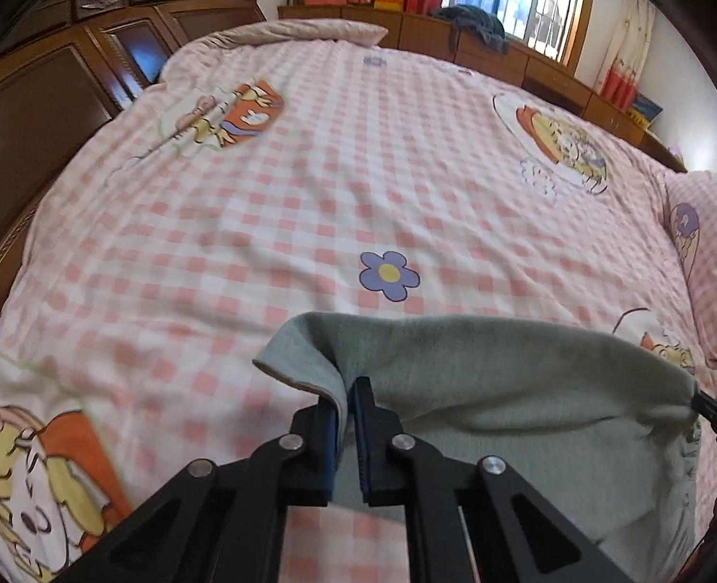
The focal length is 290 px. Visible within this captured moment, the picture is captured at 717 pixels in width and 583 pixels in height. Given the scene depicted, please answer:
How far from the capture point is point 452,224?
0.297 m

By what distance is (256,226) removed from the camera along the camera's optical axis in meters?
0.260

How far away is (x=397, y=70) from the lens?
0.523 meters

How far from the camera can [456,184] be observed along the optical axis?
354mm

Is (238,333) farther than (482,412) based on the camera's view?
Yes

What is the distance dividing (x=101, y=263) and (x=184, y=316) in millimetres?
127

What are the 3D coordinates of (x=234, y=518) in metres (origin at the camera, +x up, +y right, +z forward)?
(-0.045, -0.024, 0.041)

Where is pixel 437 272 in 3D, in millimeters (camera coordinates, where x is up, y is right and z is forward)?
(18, 71, 258)

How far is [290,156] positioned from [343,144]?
78mm

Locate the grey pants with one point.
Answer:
[496, 365]

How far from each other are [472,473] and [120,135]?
535 millimetres

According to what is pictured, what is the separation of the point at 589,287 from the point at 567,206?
19.1 cm

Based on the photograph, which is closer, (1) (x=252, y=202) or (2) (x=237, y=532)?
(2) (x=237, y=532)

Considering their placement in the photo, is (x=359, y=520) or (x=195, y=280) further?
(x=195, y=280)

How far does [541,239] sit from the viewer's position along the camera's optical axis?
316 mm

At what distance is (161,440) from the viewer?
140 mm

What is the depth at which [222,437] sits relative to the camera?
15.2 centimetres

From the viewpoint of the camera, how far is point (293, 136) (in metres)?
0.354
